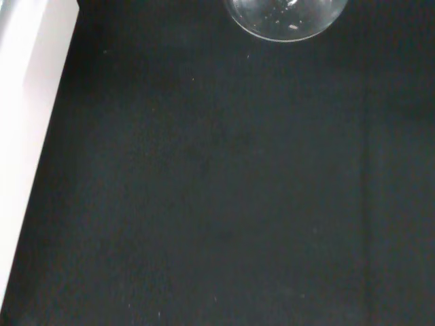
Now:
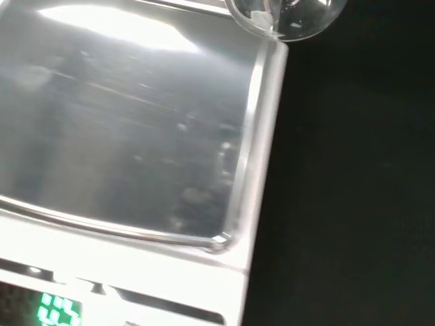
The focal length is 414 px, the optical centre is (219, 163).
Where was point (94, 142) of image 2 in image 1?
out of view
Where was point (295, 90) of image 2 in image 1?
[98, 16]
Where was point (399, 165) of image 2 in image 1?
[205, 80]
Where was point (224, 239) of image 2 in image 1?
out of view
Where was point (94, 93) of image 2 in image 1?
out of view
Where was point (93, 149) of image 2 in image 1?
out of view
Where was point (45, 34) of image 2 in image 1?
out of view
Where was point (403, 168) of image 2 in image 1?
[209, 82]
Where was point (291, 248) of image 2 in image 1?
[90, 172]
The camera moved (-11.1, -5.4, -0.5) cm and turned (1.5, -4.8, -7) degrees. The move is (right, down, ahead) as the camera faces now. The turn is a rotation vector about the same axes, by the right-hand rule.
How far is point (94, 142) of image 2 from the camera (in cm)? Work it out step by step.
In image 1: out of view, so can't triangulate
Depth ≈ 24.1 cm
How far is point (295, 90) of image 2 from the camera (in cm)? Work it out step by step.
In image 1: (98, 16)
Lens distortion: small
Corrected for the turn = (98, 16) rotated by (-1.5, 4.8, 7) degrees = (153, 20)
Shift in x = 153 − 295 = -142 px
Pixels from centre = 153 − 219 = -66 px
Depth = (focal length × move right − pixels from centre × move ahead) / shift = (414 × (-11.1) − (-66) × (-0.5)) / (-142) = (-4595.4 − 33) / (-142) = -4628.4 / (-142) = 32.6 cm
